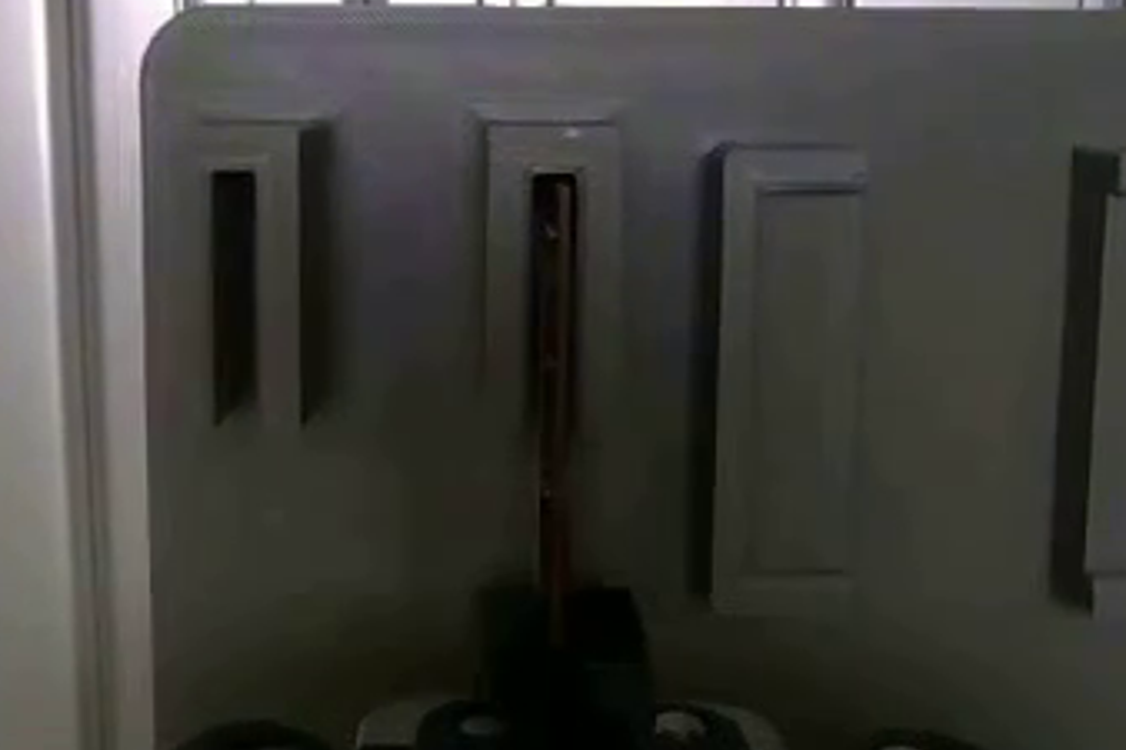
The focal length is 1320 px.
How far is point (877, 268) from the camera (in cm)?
16.6
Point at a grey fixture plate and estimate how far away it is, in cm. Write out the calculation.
Position in the image: (994, 435)
Opposite edges: (824, 730), (829, 13)
Apparent size = sqrt((829 - 824)**2 + (730 - 13)**2) = 717 px
Physical size ~ 9.3 cm
Depth = focal length * physical size / apparent size = 1320 * 9.3 / 717 = 17.1 cm
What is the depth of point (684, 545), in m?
0.17
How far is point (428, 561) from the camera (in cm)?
17.2
